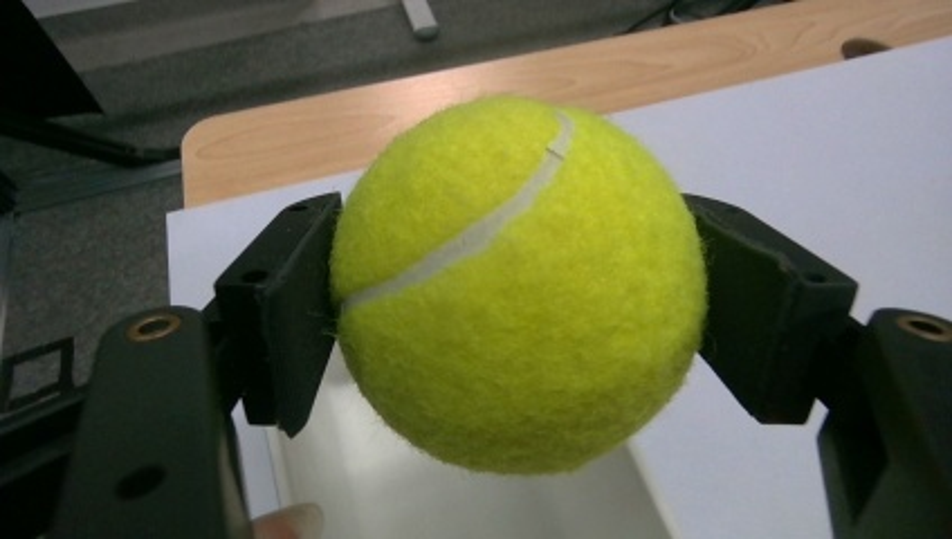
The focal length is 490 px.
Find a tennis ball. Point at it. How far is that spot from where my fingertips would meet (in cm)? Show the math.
Where the fingertips would meet: pixel (497, 248), depth ≈ 10.8 cm
Tennis ball: pixel (517, 263), depth ≈ 7.3 cm
Forward = object depth - fingertip depth = 7.3 - 10.8 = -3.5 cm
Right of the fingertips ≈ 0.1 cm
Down from the fingertips ≈ 0.4 cm
Total distance = √(forward² + right² + down²) = √((-3.5)² + 0.1² + 0.4²) = 3.5 cm
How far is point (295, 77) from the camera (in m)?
1.364
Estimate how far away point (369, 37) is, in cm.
146.9
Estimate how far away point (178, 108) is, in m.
1.299
